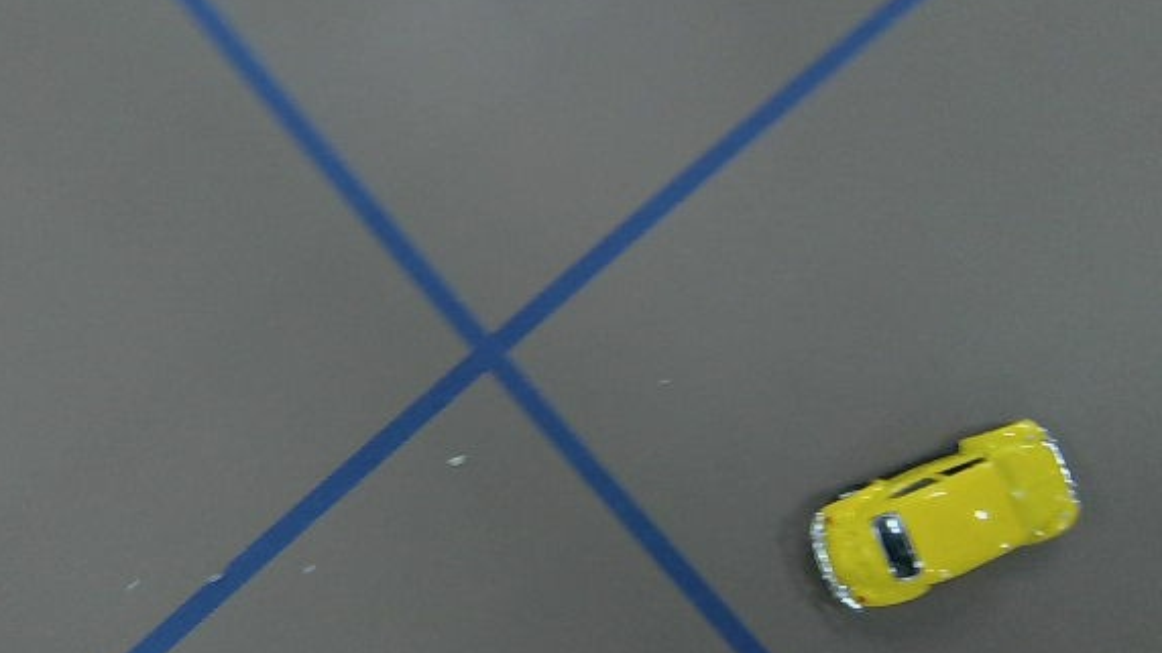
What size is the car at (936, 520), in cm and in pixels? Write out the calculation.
Real span ≈ 11.4 cm
Edges: (821, 571), (1065, 463)
Apparent span = √((1065 − 821)² + (571 − 463)²) = 267 px
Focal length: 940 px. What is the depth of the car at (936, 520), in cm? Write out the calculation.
Distance = focal length × real span ÷ apparent span = 940 × 11.4 ÷ 267 = 40.1 cm
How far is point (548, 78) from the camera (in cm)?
41.6
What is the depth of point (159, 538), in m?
0.376
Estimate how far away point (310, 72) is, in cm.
40.7
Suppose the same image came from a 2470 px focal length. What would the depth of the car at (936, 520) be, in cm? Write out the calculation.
Distance = focal length × real span ÷ apparent span = 2470 × 11.4 ÷ 267 = 105.5 cm
